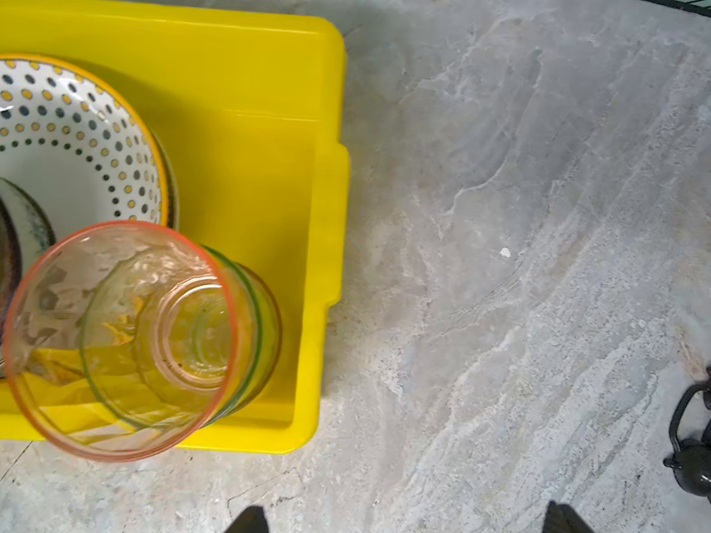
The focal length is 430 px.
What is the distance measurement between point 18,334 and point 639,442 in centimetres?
38.0

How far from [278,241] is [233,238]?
0.113 feet

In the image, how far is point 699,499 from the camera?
291 mm

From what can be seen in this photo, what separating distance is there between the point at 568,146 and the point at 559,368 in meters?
0.177

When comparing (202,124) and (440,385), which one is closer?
(440,385)

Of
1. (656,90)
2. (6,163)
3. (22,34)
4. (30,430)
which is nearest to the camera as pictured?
(30,430)

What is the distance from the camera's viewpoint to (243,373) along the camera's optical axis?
19.2 cm

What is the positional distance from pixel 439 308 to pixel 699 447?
21.6 centimetres

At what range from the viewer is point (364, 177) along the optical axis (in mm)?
358

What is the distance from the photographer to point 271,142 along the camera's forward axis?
361 mm

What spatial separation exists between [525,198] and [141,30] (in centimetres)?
29.3

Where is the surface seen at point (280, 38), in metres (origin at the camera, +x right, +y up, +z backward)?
(-0.044, 0.133, -0.280)

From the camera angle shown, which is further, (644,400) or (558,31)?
(558,31)

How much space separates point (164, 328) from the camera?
0.812 ft

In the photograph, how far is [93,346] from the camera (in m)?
0.207

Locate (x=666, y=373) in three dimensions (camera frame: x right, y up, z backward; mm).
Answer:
(248, -80, -311)

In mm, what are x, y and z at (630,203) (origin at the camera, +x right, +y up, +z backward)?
(234, 50, -340)

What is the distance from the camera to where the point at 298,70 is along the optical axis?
0.305 m

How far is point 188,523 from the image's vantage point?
1.031 ft

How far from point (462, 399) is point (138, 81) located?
326 mm

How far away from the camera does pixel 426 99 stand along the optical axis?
1.210 ft

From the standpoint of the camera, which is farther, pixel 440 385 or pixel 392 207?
pixel 392 207

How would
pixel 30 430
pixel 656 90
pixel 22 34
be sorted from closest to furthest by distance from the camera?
pixel 30 430
pixel 22 34
pixel 656 90
